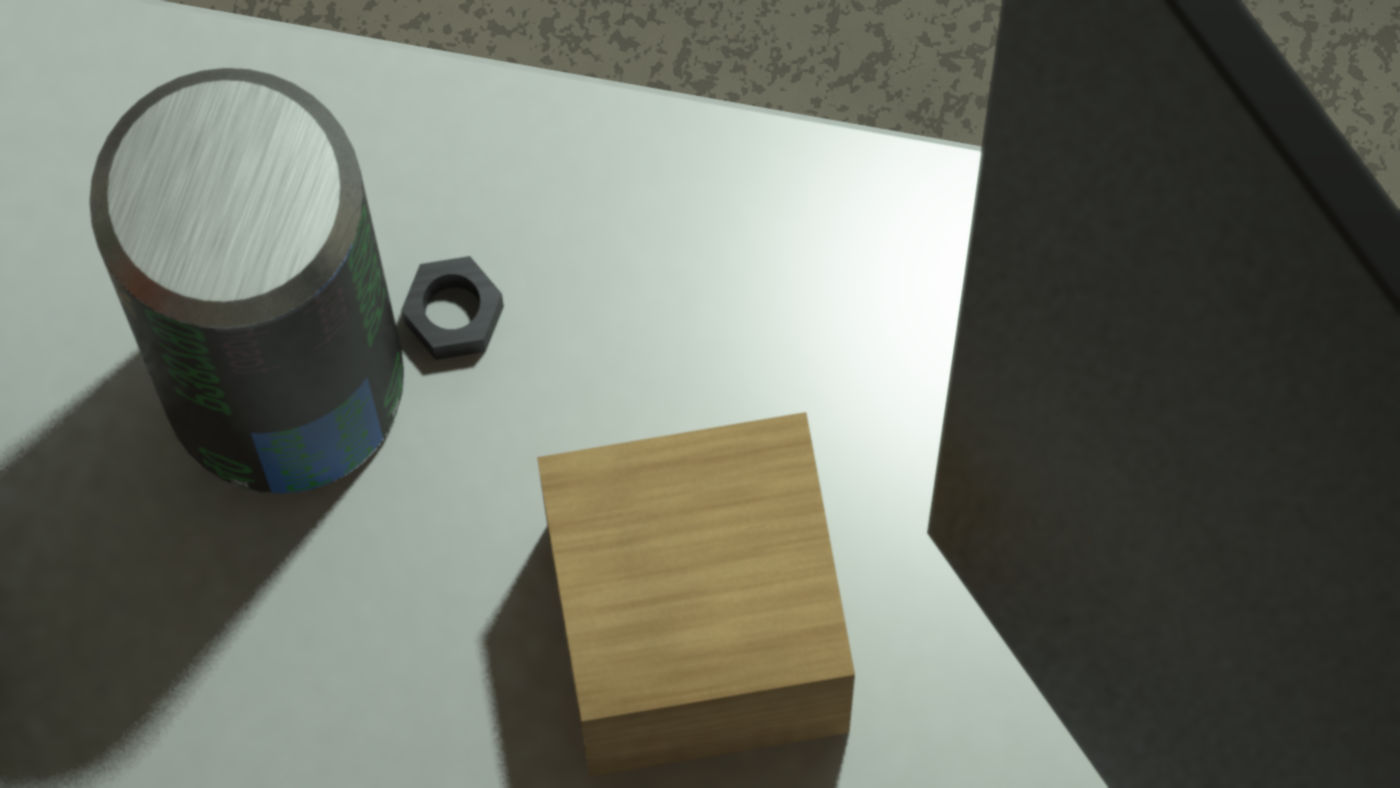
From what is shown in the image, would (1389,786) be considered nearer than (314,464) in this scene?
Yes

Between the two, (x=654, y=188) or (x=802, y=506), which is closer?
(x=802, y=506)

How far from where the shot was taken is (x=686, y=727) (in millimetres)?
1051

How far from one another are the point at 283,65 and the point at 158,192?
0.153 metres

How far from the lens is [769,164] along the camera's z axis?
111.9 centimetres

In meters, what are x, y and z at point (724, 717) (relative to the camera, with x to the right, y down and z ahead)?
(0.005, 0.067, 1.048)

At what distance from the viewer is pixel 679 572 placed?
1.036 m

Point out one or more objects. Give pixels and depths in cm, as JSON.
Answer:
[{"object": "nut", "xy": [439, 281], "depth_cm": 110.5}]

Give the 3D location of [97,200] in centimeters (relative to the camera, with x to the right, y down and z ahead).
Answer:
(-11.7, -3.7, 98.0)

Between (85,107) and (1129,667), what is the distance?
342 mm

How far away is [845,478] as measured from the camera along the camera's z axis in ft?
3.607

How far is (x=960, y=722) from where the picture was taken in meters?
1.084

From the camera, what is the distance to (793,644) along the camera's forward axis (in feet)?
3.384

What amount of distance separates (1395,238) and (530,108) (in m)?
0.525

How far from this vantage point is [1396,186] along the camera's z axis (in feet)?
5.774

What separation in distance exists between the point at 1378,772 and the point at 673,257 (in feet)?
1.246

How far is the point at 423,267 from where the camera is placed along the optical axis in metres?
1.103

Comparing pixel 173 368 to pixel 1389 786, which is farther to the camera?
pixel 173 368
